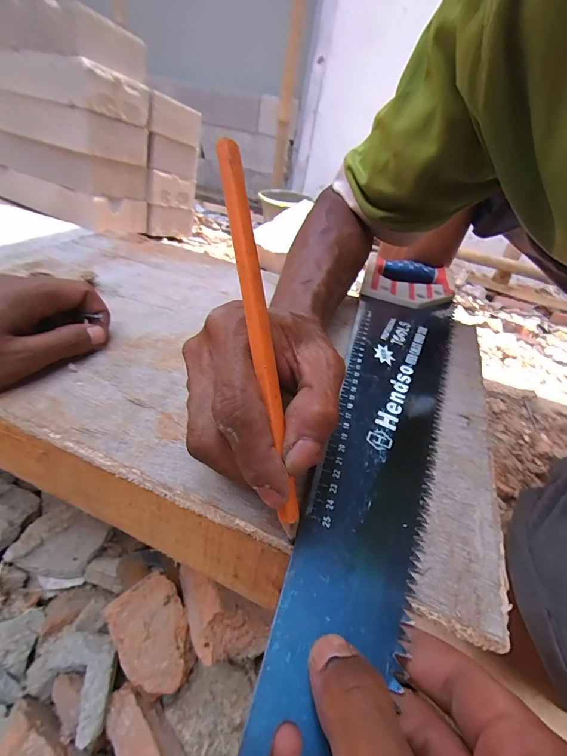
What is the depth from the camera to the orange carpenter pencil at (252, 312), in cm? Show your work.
Edge pixels: (226, 137), (292, 535)
Physical size across the view ≈ 16.9 cm
Size in pixels = √((292 − 226)² + (535 − 137)²) = 403 px
Focal length ≈ 350 px
Distance from the camera = focal length × physical size / size in pixels = 350 × 16.9 / 403 = 14.7 cm
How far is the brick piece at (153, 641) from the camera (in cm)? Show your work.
Edge pixels: (134, 585), (171, 693)
Physical size across the view ≈ 9.6 cm
Size in pixels = √((171 − 134)² + (693 − 585)²) = 114 px
Distance from the camera = focal length × physical size / size in pixels = 350 × 9.6 / 114 = 29.5 cm
